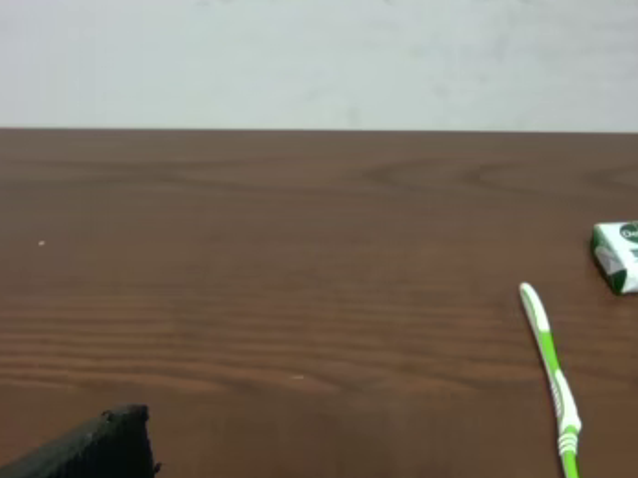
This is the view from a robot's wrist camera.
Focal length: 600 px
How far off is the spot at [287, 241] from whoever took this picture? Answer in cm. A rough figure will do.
45 cm
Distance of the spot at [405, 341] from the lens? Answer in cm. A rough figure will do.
35 cm
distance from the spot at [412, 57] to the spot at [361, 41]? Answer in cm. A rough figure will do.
5 cm
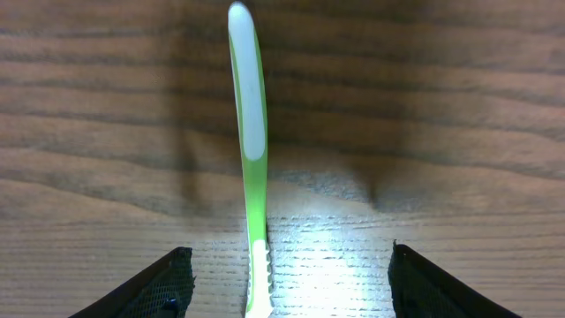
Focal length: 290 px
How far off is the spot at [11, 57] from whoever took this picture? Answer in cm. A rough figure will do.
10 cm
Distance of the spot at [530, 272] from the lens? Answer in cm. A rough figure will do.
12 cm
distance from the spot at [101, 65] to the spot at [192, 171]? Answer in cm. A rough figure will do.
5 cm
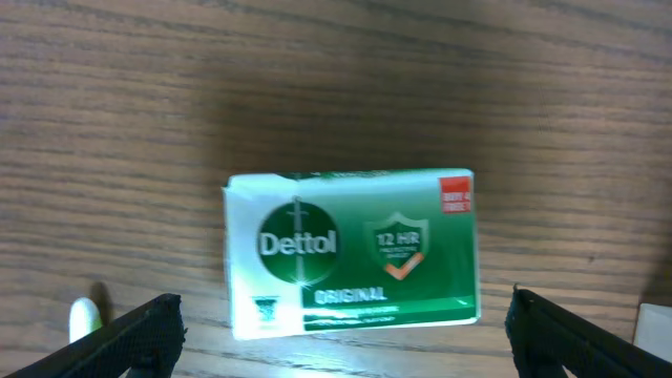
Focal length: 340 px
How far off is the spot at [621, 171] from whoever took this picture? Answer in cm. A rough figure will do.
15 cm
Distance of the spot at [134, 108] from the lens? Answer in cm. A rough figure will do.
14 cm
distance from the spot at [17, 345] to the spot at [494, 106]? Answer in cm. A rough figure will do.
22 cm
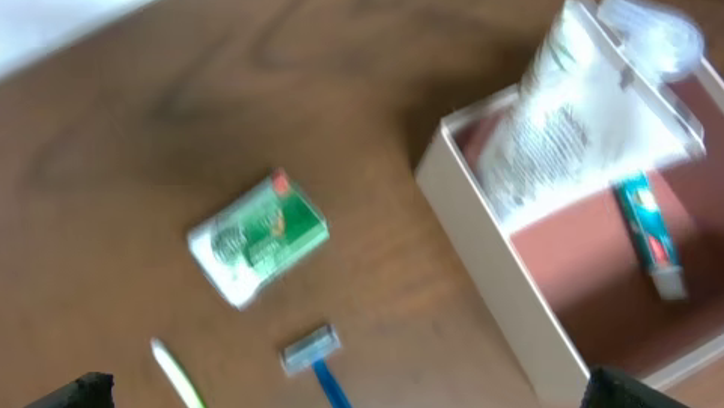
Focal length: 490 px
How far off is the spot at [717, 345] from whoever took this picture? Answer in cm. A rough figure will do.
29 cm
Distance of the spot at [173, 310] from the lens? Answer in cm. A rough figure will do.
35 cm
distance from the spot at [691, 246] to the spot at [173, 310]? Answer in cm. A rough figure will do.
41 cm
